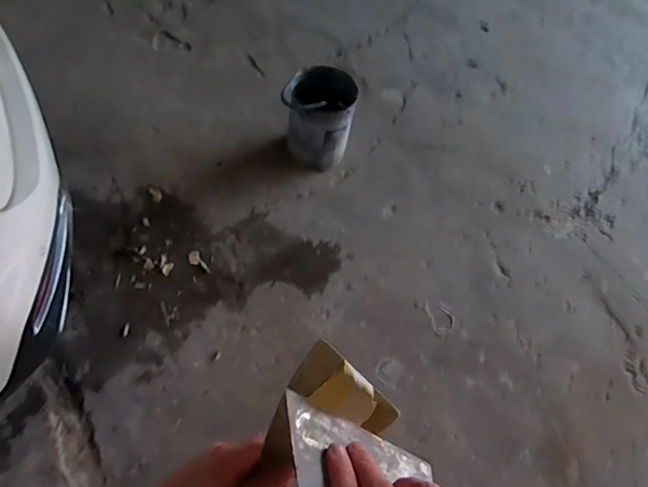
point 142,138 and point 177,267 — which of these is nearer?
point 177,267

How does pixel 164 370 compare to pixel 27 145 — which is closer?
pixel 27 145

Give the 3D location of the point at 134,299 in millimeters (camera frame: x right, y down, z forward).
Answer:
(-688, 206, 1636)

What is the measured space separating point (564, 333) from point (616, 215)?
2.252ft

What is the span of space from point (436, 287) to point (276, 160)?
87.7 centimetres

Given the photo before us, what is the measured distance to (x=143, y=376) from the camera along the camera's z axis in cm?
149.6

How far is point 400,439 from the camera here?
144.2 cm

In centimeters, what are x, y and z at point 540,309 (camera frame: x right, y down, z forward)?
(85.4, 26.3, 178.8)

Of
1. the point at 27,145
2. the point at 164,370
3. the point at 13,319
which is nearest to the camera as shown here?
the point at 13,319

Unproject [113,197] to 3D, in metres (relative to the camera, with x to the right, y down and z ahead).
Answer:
(-0.870, -0.192, 1.854)

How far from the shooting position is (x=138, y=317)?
1.60 meters

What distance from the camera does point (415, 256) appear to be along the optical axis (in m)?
1.79

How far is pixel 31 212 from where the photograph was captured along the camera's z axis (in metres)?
1.00

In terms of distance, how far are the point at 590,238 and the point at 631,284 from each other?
0.794 ft

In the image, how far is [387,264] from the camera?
1.79 metres

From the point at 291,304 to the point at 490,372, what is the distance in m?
0.76

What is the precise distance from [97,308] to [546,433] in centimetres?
160.8

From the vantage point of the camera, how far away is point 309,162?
200.1 centimetres

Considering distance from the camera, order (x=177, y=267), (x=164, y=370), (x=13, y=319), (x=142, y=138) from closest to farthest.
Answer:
(x=13, y=319)
(x=164, y=370)
(x=177, y=267)
(x=142, y=138)

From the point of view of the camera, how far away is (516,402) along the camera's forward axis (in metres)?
1.57

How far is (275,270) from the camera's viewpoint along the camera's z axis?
175.7 centimetres

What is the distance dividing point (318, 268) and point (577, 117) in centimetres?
162.8

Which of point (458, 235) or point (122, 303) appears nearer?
point (122, 303)
